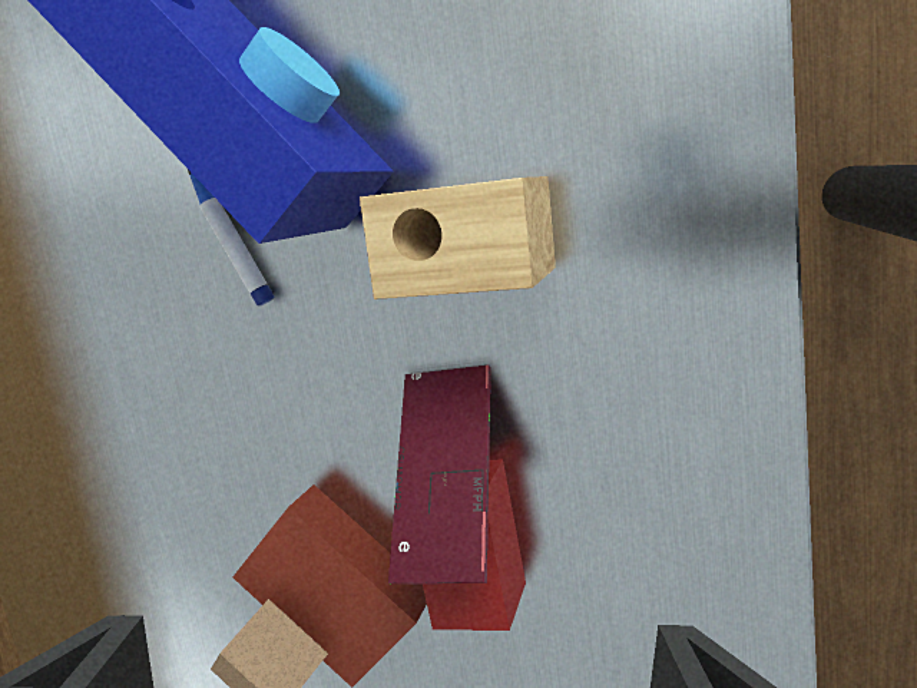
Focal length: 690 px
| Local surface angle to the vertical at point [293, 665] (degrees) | 32 |
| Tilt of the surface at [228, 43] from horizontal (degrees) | 90 |
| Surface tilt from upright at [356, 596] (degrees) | 90 |
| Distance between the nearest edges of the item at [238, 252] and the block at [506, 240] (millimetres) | 101 |
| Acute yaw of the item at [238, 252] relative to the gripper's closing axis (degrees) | 59 |
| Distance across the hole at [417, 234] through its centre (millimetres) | 26 |
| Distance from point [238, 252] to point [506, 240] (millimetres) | 200 |
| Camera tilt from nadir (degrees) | 22 |
